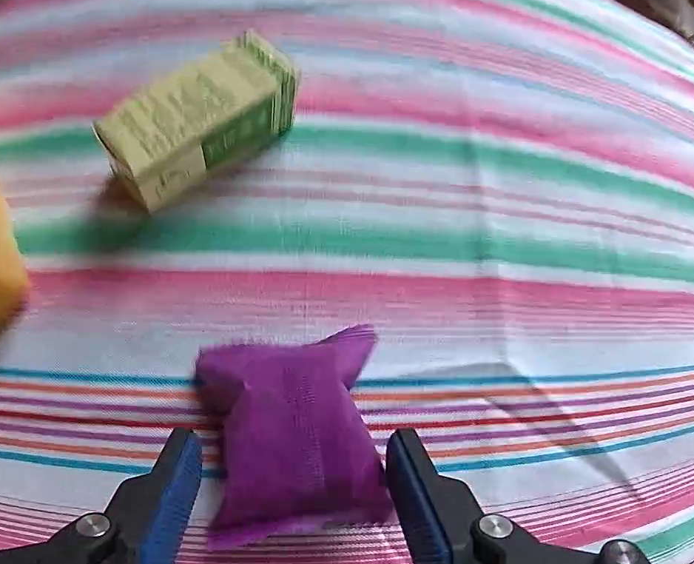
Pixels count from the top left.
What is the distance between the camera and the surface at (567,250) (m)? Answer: The range from the camera to the surface at (567,250) is 0.189 m.
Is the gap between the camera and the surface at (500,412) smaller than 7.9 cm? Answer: no
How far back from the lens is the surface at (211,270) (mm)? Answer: In camera coordinates, the surface at (211,270) has a depth of 158 mm.
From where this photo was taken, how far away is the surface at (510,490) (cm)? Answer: The z-distance from the camera to the surface at (510,490) is 15.1 cm.
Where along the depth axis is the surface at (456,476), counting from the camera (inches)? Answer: From the lens, the surface at (456,476) is about 5.9 in away.
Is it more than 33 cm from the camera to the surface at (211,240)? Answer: no
